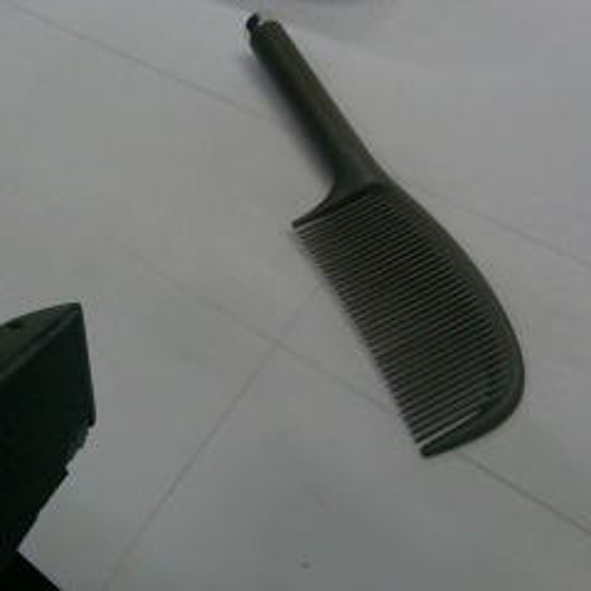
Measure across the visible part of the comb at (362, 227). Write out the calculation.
Real size ≈ 4.7 cm
Endpoints: (312, 256), (411, 200)
Size in the image = √((411 − 312)² + (256 − 200)²) = 114 px
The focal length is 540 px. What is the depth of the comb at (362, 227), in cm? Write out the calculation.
Distance = focal length × real size / size in the image = 540 × 4.7 / 114 = 22.3 cm
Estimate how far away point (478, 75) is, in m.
0.262
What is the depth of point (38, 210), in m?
0.245
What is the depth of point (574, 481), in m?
0.178
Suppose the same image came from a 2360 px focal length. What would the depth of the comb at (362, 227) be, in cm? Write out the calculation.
Distance = focal length × real size / size in the image = 2360 × 4.7 / 114 = 97.3 cm
